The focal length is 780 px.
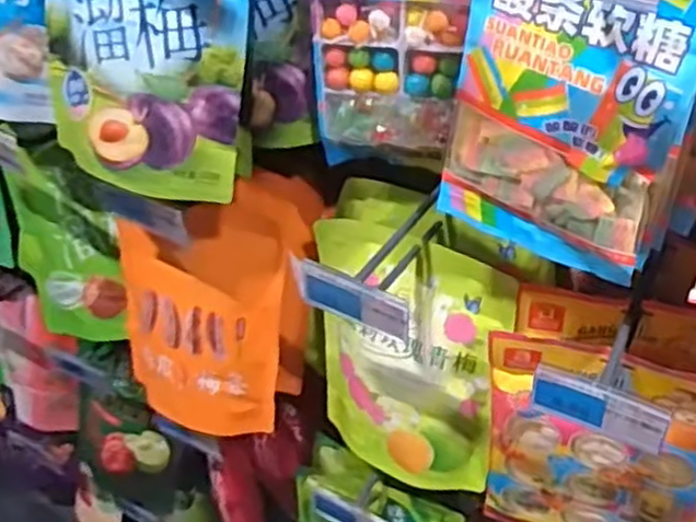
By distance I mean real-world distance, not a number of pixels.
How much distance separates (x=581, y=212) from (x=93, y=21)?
357 mm

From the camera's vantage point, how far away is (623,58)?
38.3cm

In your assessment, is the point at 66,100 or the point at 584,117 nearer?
the point at 584,117

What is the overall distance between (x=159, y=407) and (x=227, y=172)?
0.314 meters

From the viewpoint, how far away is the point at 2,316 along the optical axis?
41.50 inches

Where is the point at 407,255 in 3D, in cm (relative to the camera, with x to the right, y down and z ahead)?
(4.8, -0.5, 61.5)

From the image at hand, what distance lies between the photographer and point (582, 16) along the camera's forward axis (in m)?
0.390

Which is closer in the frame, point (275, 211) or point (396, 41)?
point (396, 41)

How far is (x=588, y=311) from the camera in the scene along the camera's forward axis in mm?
588

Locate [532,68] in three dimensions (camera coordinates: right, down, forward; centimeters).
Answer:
(10.2, -10.6, 41.7)

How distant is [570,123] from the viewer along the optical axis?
0.411 meters

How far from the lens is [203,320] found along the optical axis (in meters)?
0.708

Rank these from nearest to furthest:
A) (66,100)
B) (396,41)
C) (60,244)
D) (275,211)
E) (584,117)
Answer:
(584,117)
(396,41)
(66,100)
(275,211)
(60,244)

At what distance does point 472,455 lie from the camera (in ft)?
2.273

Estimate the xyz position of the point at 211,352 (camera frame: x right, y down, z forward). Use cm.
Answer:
(-12.1, 8.1, 72.4)

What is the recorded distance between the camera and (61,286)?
831 millimetres

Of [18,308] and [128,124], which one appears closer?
[128,124]

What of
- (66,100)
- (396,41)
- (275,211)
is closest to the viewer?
(396,41)

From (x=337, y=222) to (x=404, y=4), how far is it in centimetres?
21.3

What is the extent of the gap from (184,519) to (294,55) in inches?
34.71

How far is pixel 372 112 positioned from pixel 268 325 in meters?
0.225

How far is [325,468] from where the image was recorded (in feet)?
2.745

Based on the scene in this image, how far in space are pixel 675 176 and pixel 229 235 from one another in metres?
0.384
